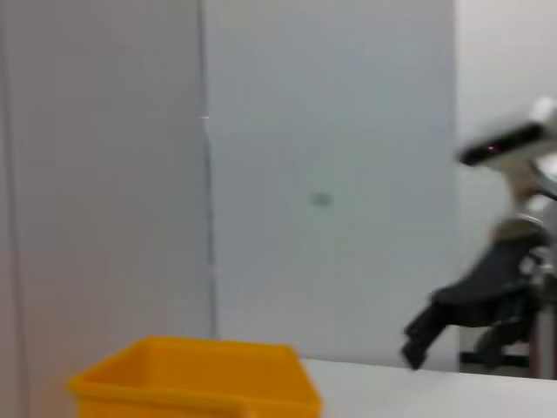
Checking: how far is the spot at pixel (325, 158) from my camera right now? Around 85.4 cm
How far does the camera sit from the spot at pixel (117, 158)? Around 65.9 cm
Please identify which of the spot at pixel (94, 238) and the spot at pixel (467, 70) is nearest the camera. The spot at pixel (94, 238)
